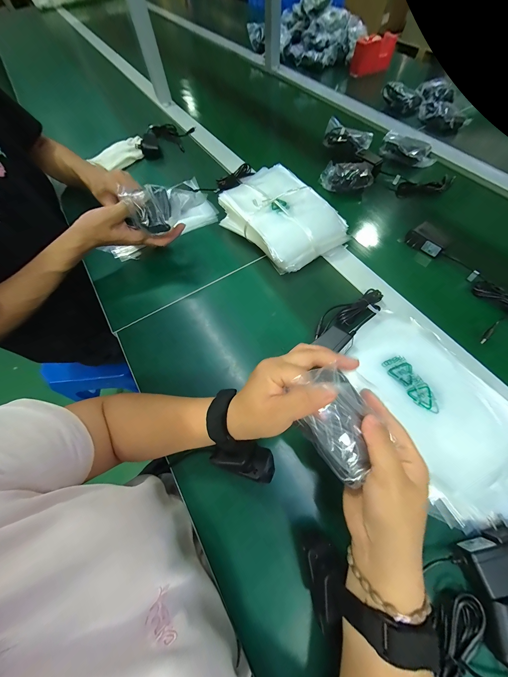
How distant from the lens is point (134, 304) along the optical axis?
17.11 inches

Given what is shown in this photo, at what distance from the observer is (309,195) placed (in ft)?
1.507

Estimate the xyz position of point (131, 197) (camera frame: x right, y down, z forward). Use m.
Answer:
(-0.189, -0.218, 0.365)

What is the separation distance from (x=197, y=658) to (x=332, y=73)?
4.859 feet

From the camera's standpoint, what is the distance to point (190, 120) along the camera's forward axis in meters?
0.794

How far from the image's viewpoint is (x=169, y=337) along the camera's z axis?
1.332ft

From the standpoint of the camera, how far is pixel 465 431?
0.284 metres

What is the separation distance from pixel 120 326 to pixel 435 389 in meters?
0.490

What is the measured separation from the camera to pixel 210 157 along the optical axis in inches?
29.23

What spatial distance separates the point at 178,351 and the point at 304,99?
134.5 centimetres

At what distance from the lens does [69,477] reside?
0.643 feet

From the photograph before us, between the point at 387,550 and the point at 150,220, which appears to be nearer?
the point at 387,550

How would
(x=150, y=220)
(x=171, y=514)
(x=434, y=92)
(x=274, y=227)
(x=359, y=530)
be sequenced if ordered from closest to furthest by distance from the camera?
(x=359, y=530)
(x=171, y=514)
(x=150, y=220)
(x=274, y=227)
(x=434, y=92)

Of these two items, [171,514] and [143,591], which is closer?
[143,591]

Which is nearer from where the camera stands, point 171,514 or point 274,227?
point 171,514

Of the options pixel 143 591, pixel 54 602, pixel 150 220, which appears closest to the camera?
pixel 54 602

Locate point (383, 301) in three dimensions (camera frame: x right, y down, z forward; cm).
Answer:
(21.6, -6.2, 39.6)

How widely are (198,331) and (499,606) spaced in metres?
0.457

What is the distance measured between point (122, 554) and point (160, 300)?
356 millimetres

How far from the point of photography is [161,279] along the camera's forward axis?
46.0 cm

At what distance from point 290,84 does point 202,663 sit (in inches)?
61.09

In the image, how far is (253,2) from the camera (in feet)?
4.745

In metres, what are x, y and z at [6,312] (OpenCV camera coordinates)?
(-0.392, -0.041, 0.375)
